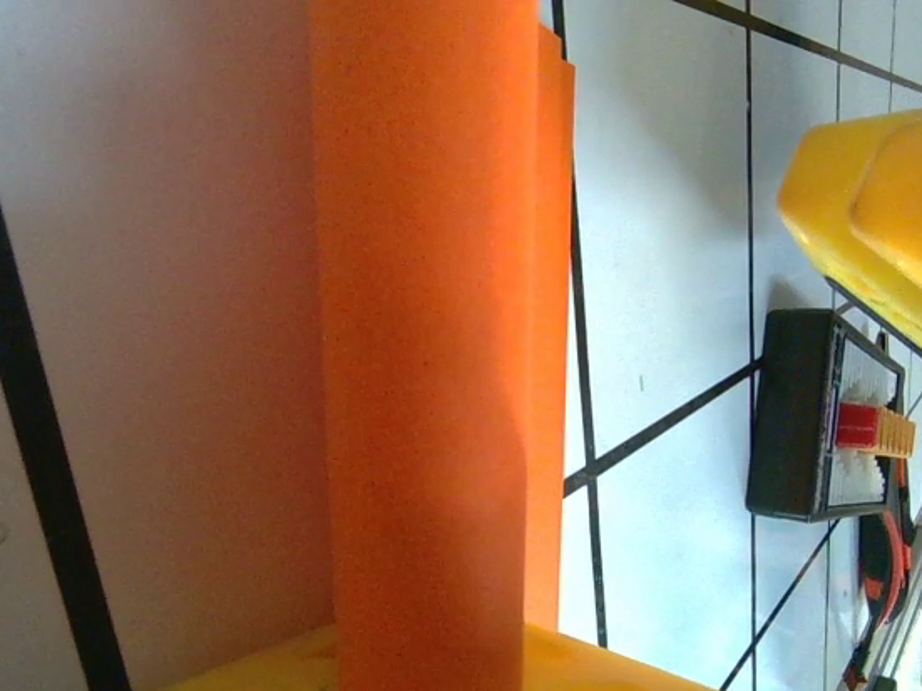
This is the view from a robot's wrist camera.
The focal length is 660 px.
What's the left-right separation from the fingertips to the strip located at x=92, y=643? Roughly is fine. left by 4 centimeters
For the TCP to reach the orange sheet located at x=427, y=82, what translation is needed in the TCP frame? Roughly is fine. left by 0 centimeters, then up by 7 centimeters, then back by 2 centimeters
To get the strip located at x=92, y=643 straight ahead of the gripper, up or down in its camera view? up
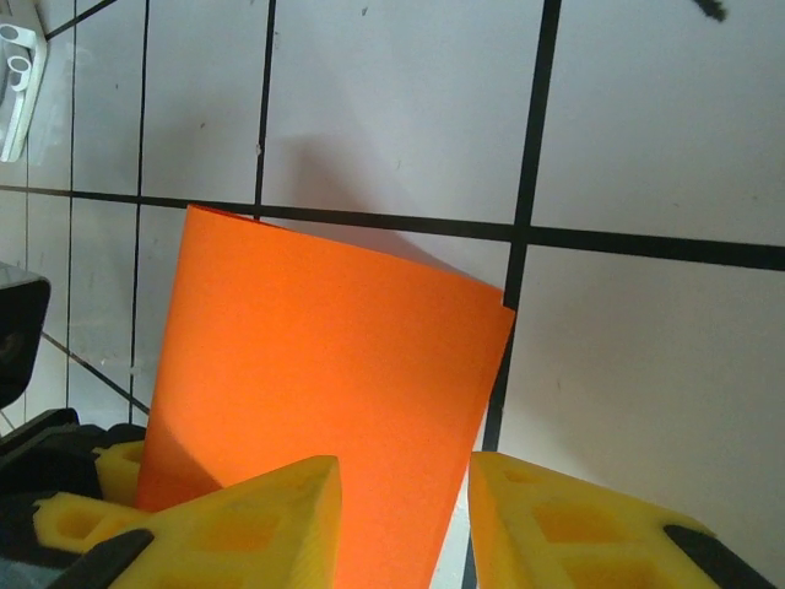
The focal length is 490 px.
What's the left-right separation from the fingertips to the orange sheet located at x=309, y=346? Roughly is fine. left by 2 centimeters
